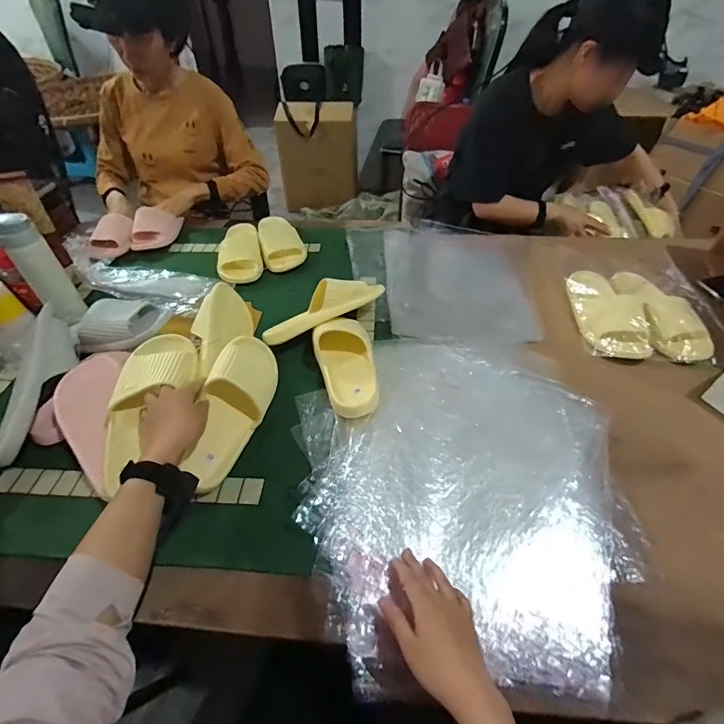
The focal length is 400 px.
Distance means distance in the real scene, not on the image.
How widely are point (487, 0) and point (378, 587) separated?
7.400ft

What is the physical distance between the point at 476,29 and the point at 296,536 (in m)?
2.155

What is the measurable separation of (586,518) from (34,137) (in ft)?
6.478

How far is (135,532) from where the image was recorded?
1.321 feet

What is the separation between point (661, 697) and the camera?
411 mm

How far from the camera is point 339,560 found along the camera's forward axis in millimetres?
475

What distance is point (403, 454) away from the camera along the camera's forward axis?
1.851ft

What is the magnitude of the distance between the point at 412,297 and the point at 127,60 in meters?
0.878

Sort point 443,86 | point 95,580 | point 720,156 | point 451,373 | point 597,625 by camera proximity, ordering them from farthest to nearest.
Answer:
point 443,86 → point 720,156 → point 451,373 → point 597,625 → point 95,580

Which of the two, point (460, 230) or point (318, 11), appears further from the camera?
point (318, 11)

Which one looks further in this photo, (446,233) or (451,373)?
(446,233)

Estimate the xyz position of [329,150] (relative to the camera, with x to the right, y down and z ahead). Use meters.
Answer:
(-0.172, -1.100, 2.076)

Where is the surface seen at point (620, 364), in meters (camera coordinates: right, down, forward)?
(0.450, 0.005, 0.694)

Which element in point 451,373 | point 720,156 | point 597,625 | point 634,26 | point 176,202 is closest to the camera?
point 597,625

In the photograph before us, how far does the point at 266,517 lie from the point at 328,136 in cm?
202.6

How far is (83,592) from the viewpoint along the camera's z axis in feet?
1.165

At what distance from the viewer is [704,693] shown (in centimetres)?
39.8

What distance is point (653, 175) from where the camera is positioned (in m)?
1.069

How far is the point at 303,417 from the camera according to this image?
2.105ft

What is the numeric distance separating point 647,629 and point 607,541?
94 mm

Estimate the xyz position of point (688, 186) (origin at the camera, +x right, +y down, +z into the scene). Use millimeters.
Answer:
(1165, -627, 1424)

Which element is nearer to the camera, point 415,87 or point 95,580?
point 95,580

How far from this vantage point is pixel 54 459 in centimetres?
60.6
